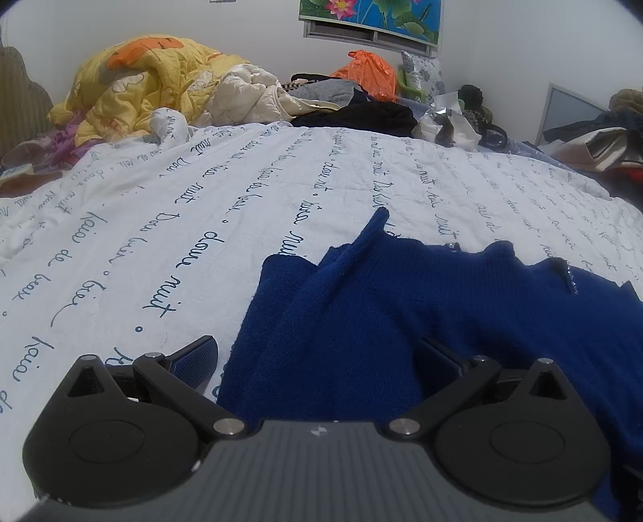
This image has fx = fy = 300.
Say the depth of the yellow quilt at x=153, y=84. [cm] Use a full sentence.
From where the picture was taken, the yellow quilt at x=153, y=84 is about 54.7 cm away.
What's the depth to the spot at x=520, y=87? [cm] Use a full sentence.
The estimated depth of the spot at x=520, y=87 from the camera is 176.5 cm.
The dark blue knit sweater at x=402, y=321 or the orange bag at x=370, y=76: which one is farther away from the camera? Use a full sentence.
Depth comparison of the dark blue knit sweater at x=402, y=321 and the orange bag at x=370, y=76: the farther is the orange bag.
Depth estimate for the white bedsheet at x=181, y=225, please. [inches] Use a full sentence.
The white bedsheet at x=181, y=225 appears at a camera distance of 9.7 in.
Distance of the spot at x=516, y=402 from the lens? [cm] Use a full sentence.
The camera is separated from the spot at x=516, y=402 by 6.1 cm.
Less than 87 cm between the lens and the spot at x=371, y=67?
no
